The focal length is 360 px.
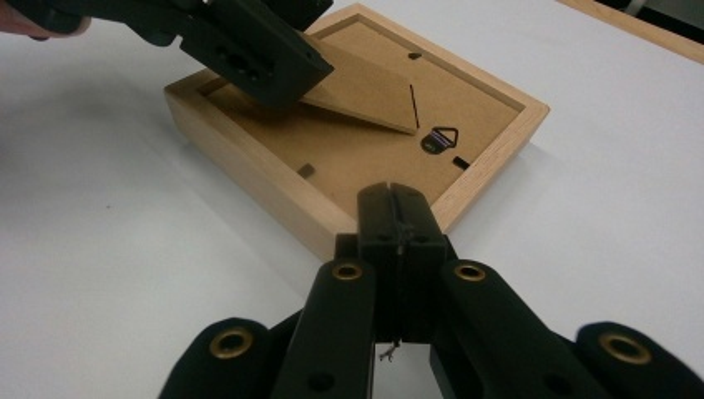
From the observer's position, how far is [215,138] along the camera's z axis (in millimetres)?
138

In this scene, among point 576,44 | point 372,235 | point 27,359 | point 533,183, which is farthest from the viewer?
point 576,44

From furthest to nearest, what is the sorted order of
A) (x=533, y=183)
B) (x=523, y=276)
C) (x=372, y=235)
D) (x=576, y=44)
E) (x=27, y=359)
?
(x=576, y=44), (x=533, y=183), (x=523, y=276), (x=27, y=359), (x=372, y=235)

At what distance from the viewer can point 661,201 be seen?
0.179m

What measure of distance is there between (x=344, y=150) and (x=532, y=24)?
9.12 inches

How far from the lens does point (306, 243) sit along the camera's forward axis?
0.135 metres

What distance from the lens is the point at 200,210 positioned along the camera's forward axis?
14.8 cm

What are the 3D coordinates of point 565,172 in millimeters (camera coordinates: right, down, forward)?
(110, -14, 184)

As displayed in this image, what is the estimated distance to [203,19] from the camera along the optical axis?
3.73 inches

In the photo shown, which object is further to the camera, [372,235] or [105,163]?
[105,163]

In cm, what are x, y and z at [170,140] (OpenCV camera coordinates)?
(-8.5, -2.7, 16.9)

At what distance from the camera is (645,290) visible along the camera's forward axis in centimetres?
14.8

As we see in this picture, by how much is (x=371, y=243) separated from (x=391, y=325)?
1.9cm

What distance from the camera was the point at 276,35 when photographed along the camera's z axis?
0.100m

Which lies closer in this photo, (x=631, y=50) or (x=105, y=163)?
(x=105, y=163)

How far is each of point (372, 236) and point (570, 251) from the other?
12.3 centimetres

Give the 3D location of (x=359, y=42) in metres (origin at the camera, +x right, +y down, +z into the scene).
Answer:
(0.004, -0.081, 0.186)

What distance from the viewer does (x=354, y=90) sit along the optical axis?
14.5 cm

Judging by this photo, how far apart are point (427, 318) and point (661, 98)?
263 mm

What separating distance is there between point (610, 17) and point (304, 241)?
1.293ft

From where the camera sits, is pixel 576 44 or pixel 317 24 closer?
pixel 317 24

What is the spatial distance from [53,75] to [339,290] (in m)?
0.212

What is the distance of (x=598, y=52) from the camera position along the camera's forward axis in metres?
0.264
